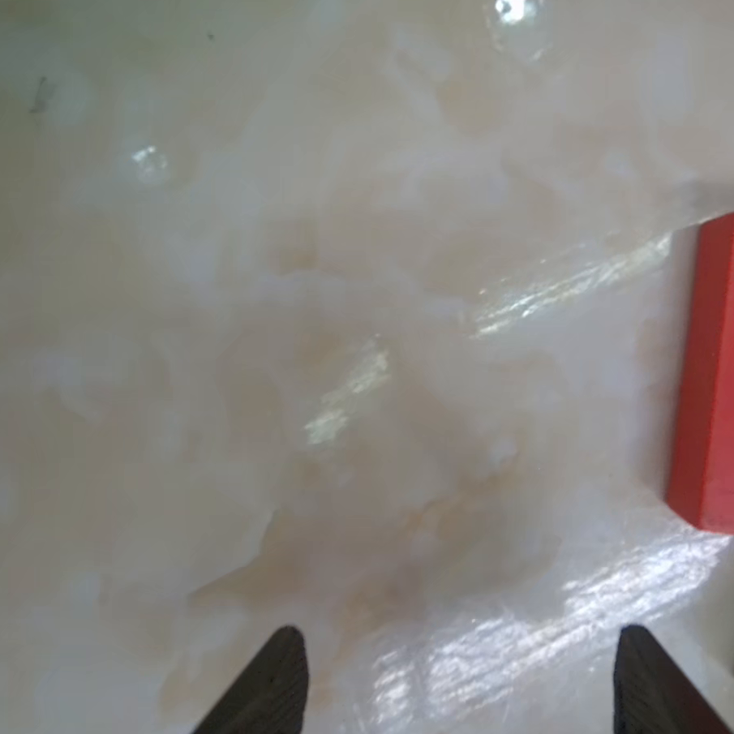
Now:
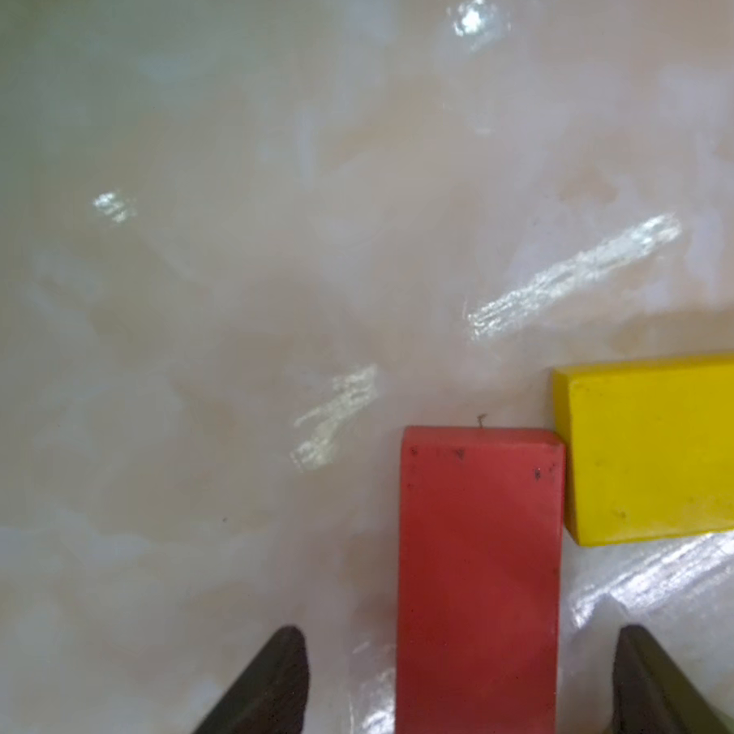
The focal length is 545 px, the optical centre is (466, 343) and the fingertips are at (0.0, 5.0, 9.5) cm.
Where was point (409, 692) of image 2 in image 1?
[721, 441]
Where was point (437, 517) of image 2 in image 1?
out of view
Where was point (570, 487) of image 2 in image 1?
out of view
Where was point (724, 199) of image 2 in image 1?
out of view
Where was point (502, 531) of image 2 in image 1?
out of view
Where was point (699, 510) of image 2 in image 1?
out of view
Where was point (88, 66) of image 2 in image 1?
out of view
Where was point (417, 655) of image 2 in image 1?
[731, 408]
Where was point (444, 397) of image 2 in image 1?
out of view
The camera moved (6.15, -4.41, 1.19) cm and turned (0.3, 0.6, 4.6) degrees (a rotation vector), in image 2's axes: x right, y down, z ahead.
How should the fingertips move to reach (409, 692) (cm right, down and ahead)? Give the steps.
In image 1: (721, 441)
Lens distortion: small
Corrected for the turn = (721, 441) rotated by (-0.3, -0.6, -4.6) degrees = (721, 423)
Disparity in x = 721 - 409 = 312 px
Pixels from centre = 721 - 466 = 255 px
Depth = (focal length · move right - pixels from centre · move ahead) / disparity = (545 · 6.15 - 255 · 1.19) / 312 = (3351.75 - 303.45) / 312 = 3048.3 / 312 = 9.8 cm
Right of the camera ≈ -1.0 cm
Down from the camera ≈ 5.9 cm
From the fingertips = (right, down, depth) - fingertips = (-1.0, 5.9, 9.8) - (0.0, 5.0, 9.5) = (-1.0, 0.9, 0.3) cm
Between the fingers? yes
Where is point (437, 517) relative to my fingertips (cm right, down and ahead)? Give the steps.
In image 1: out of view, so can't triangulate
Depth by eye ≈ 9.6 cm
Right of the camera ≈ -0.5 cm
Down from the camera ≈ 2.9 cm
From the fingertips = (right, down, depth) - fingertips = (-0.5, 2.9, 9.6) - (0.0, 5.0, 9.5) = (-0.5, -2.1, 0.1) cm
Between the fingers? no
